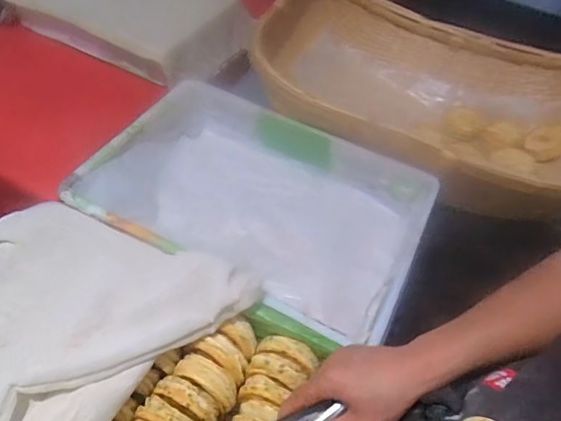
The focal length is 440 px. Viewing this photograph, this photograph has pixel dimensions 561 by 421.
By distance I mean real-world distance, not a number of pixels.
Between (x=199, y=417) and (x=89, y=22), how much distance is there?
43.83 inches

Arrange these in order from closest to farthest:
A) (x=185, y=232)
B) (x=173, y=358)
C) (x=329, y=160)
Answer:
(x=173, y=358) → (x=185, y=232) → (x=329, y=160)

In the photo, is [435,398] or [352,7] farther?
[352,7]

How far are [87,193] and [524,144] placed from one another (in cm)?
97.6

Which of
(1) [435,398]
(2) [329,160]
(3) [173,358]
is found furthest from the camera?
(2) [329,160]

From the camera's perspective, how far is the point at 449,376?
0.462 metres

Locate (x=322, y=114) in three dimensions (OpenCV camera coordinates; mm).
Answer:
(84, -194, 892)

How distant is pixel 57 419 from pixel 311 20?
101.5 centimetres

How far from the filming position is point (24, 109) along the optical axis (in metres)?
1.343

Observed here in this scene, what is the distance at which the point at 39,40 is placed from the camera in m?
1.350

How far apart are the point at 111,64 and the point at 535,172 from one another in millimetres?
1234

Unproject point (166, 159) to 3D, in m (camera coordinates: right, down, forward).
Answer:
(-0.246, -0.110, 0.939)

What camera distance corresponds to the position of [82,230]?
0.708 meters

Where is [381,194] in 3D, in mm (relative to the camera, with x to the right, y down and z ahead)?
(212, -34, 945)

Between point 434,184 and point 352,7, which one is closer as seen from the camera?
point 434,184

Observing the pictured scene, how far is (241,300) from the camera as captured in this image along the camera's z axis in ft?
2.079

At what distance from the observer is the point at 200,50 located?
4.446 feet

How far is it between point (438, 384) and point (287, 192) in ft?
1.812

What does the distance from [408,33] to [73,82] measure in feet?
3.387

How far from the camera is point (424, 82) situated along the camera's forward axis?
3.964 ft

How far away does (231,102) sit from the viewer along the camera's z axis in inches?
41.04

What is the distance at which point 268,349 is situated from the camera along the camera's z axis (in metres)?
0.651

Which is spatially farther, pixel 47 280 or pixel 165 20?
pixel 165 20
